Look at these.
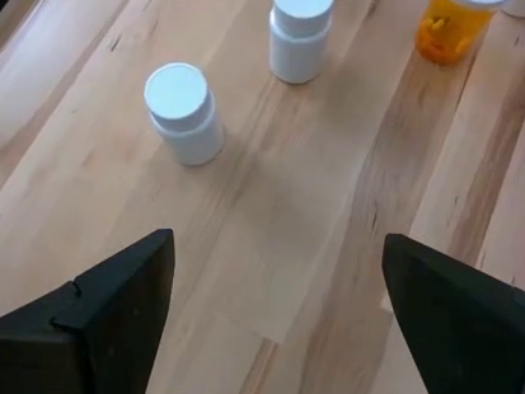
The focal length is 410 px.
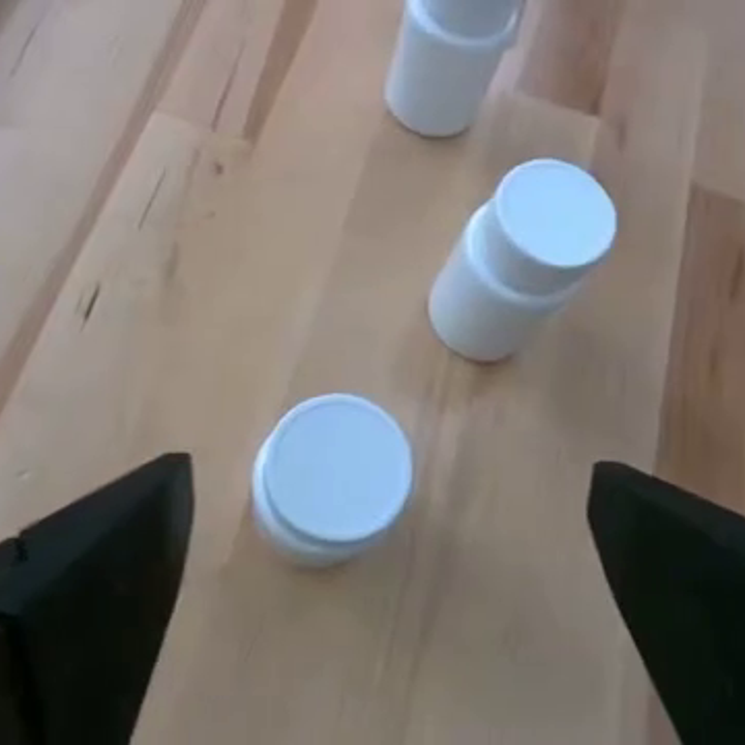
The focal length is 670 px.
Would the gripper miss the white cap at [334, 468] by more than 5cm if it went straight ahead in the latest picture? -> No
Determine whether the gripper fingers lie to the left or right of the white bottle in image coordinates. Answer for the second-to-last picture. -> left
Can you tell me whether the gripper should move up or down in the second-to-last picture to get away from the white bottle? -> down
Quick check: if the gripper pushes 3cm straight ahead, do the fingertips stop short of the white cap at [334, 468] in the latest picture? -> Yes
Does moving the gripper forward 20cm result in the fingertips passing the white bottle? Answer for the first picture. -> Yes
